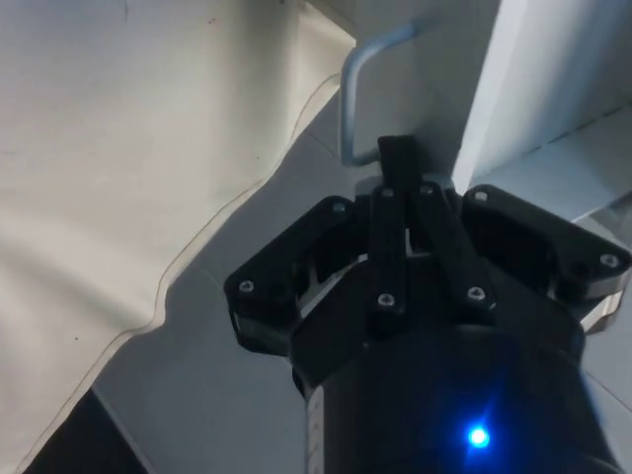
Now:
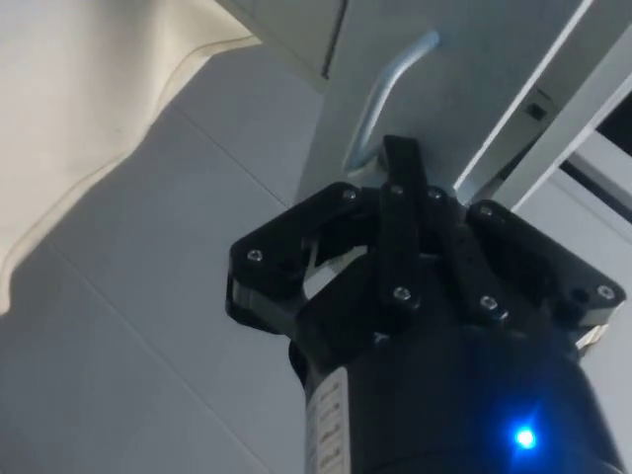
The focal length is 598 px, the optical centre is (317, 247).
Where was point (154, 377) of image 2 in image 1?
[295, 394]
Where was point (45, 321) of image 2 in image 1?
[200, 337]
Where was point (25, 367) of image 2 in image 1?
[182, 380]
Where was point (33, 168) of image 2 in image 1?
[184, 194]
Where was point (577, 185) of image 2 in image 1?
out of view
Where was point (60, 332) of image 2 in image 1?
[213, 348]
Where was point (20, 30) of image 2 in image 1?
[171, 71]
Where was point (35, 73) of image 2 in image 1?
[184, 109]
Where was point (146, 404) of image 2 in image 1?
[288, 420]
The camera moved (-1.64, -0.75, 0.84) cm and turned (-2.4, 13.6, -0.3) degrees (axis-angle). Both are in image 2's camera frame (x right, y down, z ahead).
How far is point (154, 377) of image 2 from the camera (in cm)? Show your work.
Same point in image 1: (295, 394)
Lens distortion: small
Without the rotation = (295, 394) rotated by (2.4, -13.6, 0.3) degrees = (149, 372)
Shift in x = 149 - 154 = -5 px, too small to triangulate
Depth ≈ 129.3 cm
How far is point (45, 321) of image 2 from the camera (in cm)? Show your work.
Same point in image 1: (200, 337)
Lens distortion: small
Without the rotation = (200, 337) rotated by (2.4, -13.6, 0.3) degrees = (43, 316)
Shift in y = 316 - 321 = -5 px, too small to triangulate
Depth ≈ 133.3 cm
